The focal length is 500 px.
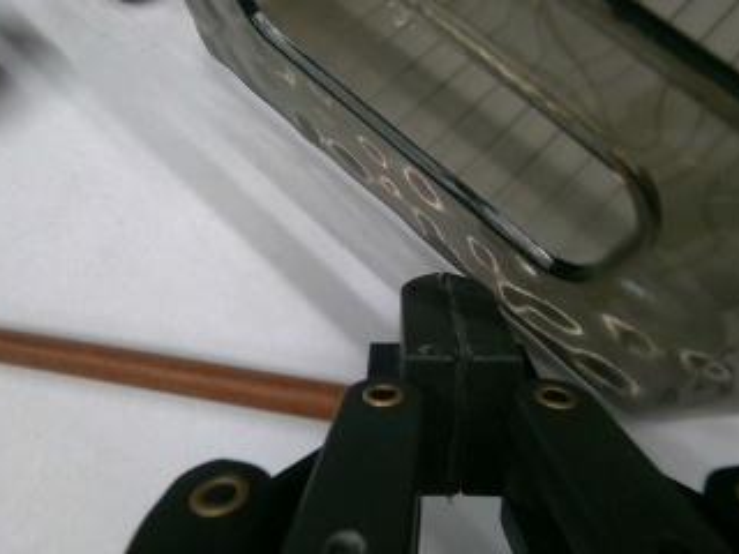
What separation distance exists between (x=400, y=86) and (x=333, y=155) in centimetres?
2.9

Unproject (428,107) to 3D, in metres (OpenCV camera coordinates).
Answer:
(0.016, -0.045, 0.132)

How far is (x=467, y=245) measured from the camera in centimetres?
10.1

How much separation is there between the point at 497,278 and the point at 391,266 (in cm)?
2.7

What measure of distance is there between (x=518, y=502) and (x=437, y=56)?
0.114 meters

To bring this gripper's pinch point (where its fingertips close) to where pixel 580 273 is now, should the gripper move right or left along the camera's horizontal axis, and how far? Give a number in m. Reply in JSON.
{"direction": "right", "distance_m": 0.020}

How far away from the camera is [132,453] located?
0.104m

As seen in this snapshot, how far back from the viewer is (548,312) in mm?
95

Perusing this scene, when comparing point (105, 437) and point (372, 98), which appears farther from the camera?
point (372, 98)

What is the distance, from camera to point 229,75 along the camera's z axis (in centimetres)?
13.7

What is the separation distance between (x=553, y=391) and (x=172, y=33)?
5.41 inches

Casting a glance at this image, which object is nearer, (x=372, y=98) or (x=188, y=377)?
(x=188, y=377)

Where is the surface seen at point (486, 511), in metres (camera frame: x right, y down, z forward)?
(0.023, 0.046, 0.098)

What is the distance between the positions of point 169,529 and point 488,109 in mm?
118

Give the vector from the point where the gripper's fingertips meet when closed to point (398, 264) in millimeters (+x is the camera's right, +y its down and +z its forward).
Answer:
(-7, -10, 5)

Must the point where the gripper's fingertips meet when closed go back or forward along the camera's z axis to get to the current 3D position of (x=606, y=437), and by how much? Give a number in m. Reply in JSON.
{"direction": "back", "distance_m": 0.053}

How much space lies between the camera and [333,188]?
12.4cm

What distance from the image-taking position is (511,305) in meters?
0.100

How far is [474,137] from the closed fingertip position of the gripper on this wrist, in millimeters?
48

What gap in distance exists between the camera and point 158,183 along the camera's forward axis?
12.6 cm

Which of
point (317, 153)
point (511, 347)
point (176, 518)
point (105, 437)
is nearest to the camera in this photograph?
point (176, 518)

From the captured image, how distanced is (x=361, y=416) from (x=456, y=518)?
46mm

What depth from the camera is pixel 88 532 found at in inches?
3.92

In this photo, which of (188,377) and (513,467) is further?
(188,377)

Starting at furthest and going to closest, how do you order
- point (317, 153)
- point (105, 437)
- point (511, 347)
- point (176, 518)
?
1. point (317, 153)
2. point (105, 437)
3. point (511, 347)
4. point (176, 518)

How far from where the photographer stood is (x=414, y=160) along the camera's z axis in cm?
9.2

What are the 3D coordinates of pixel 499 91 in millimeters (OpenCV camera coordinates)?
(35, -50, 132)
